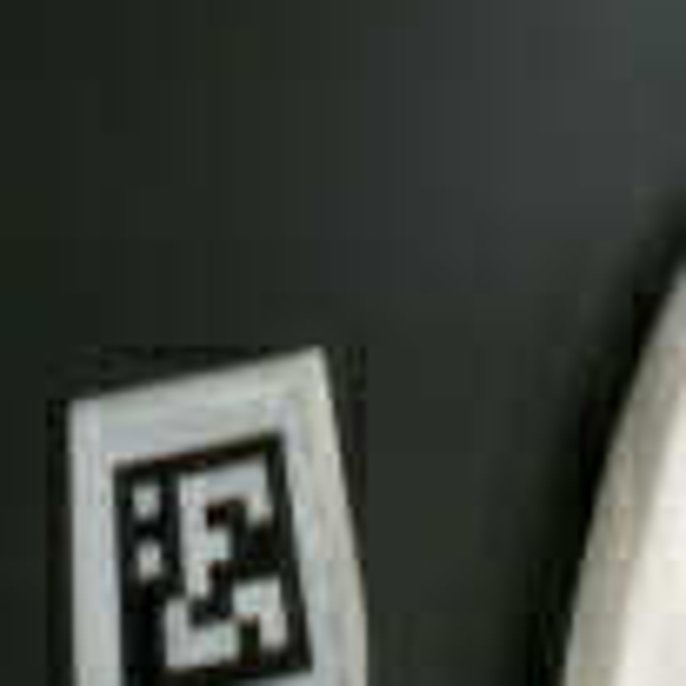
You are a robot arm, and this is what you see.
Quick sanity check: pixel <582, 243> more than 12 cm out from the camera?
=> Yes
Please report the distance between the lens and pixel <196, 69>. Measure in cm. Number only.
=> 19.0
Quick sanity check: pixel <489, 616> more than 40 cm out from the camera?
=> No
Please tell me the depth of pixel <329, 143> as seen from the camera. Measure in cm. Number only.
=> 19.5
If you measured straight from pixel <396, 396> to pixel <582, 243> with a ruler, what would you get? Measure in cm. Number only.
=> 3.9
